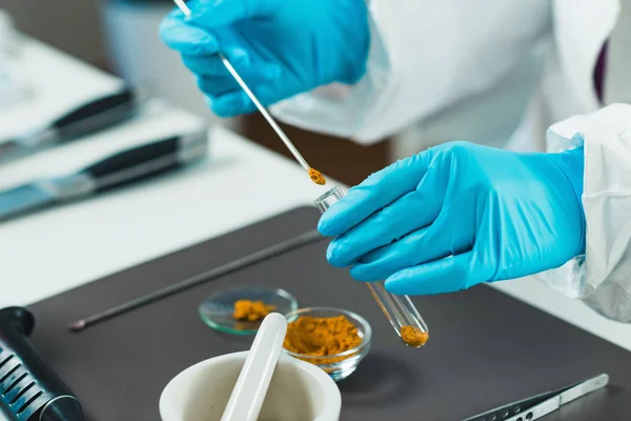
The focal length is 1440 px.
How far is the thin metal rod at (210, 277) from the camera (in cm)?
102.0
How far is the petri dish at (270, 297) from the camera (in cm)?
97.7
